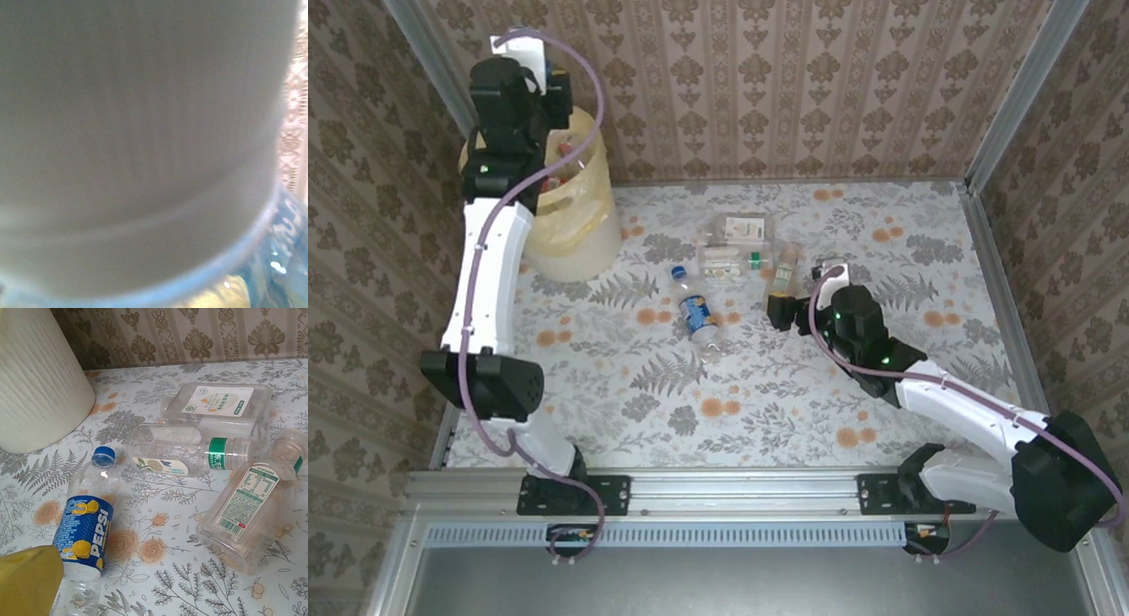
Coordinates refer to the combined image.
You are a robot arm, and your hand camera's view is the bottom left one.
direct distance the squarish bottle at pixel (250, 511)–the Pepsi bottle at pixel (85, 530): 168 millimetres
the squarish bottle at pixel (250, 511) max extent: 161 millimetres
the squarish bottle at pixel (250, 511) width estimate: 67 millimetres
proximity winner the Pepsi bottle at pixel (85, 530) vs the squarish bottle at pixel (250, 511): the squarish bottle
